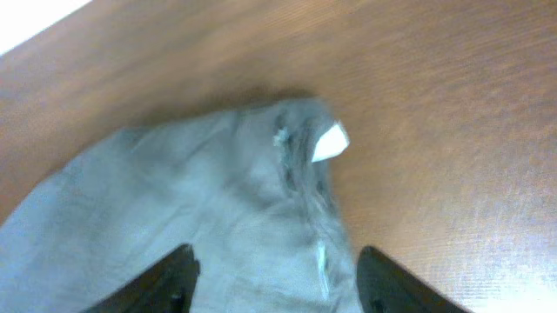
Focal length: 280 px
In the left-right direction, the grey fabric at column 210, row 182 is displaced from the claw by 2.7 inches left.
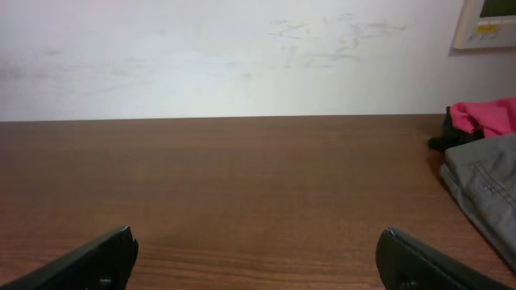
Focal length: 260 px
In the left-right direction, the grey fabric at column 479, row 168 is displaced from the claw by 11.6 inches right.
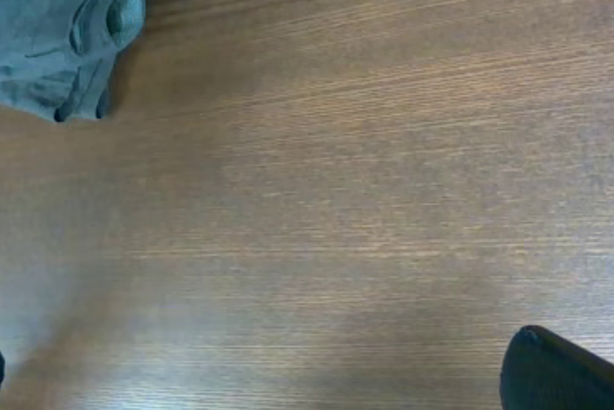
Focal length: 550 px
In the left-right direction, the grey fabric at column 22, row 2 is displaced from the claw by 7.2 inches left.
